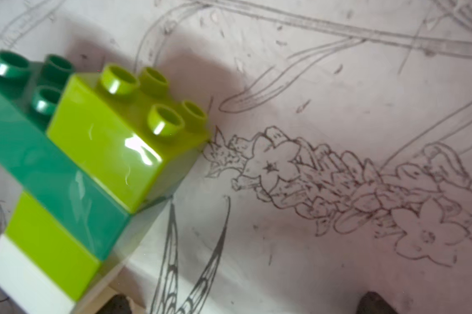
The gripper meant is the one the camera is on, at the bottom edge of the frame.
How far are the tips of the gripper jaws from the lime brick seen at (135, 136), in centimeters? Digits only.
6.6

